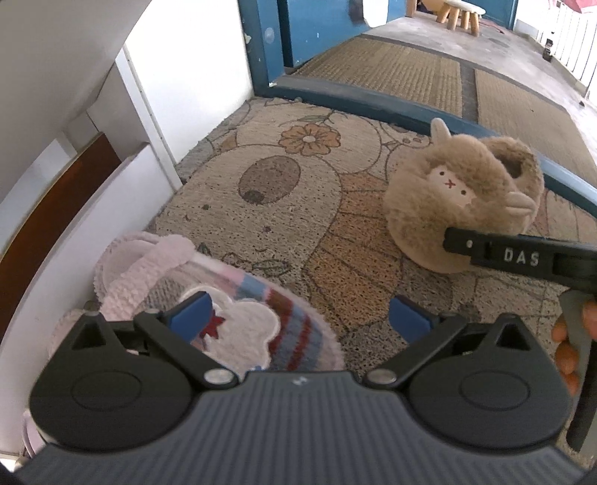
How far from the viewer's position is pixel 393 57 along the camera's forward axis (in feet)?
2.16

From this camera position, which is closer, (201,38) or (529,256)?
(529,256)

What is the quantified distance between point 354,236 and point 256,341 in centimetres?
15.2

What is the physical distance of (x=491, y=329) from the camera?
0.239ft

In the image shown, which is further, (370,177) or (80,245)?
(370,177)

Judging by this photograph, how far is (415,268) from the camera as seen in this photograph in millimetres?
253

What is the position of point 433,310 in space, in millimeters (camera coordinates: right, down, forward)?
(122, 73, 227)

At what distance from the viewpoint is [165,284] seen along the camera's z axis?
0.536 ft

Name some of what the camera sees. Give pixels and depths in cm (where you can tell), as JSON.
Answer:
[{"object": "tan slipper", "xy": [466, 194], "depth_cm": 20.2}, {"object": "white cabinet", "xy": [74, 231], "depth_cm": 20.9}, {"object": "striped knitted slipper", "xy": [261, 328], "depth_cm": 17.5}, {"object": "pink fuzzy slipper", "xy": [141, 257]}]

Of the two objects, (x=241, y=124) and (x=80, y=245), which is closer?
(x=80, y=245)

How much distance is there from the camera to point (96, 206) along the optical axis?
0.23 m

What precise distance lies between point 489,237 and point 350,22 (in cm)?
69.8

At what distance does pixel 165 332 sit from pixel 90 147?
36.3 centimetres

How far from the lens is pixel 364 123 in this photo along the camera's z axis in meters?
0.39

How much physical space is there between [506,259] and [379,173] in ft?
0.69

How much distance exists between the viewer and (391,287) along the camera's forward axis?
0.802 feet

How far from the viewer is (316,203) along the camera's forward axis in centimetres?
30.6

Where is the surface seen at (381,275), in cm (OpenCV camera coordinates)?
(7.6, 4.2, 25.2)
